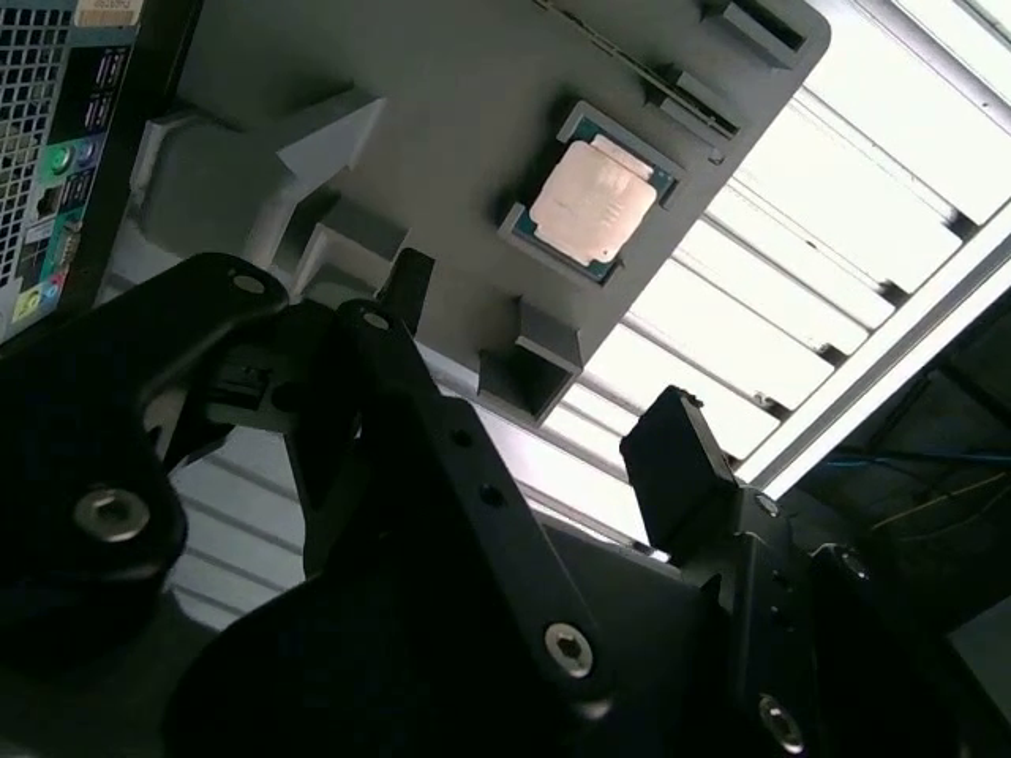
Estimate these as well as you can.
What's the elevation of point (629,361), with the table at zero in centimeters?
0.0 centimeters.
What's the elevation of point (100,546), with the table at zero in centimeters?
24.1 centimeters.
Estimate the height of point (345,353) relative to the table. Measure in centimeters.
19.0 centimeters.
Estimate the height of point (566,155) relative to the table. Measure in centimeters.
1.7 centimeters.
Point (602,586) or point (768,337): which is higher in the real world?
Point (602,586).
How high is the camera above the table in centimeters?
27.9 centimeters.
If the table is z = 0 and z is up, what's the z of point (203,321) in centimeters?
20.0 centimeters.
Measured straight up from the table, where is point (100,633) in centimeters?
24.4 centimeters.
